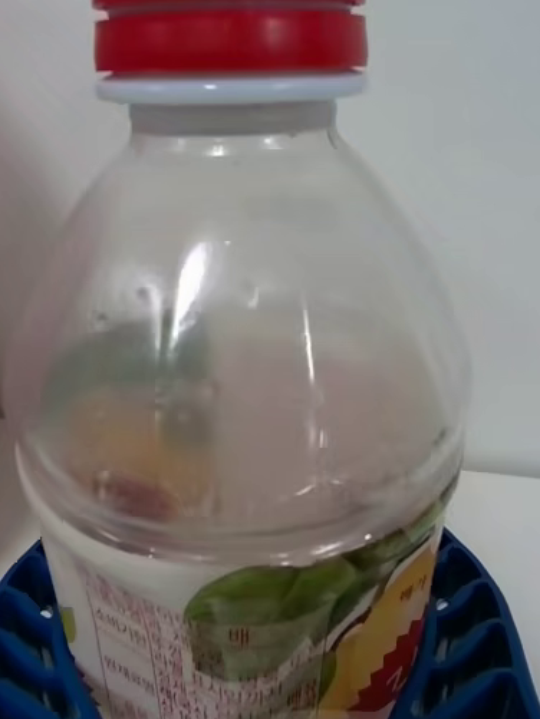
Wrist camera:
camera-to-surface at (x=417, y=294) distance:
209 mm
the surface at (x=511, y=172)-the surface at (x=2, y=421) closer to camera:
The surface at (x=511, y=172)
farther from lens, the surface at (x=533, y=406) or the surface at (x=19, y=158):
The surface at (x=533, y=406)
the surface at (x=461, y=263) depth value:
209 mm
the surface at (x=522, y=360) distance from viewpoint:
234 mm
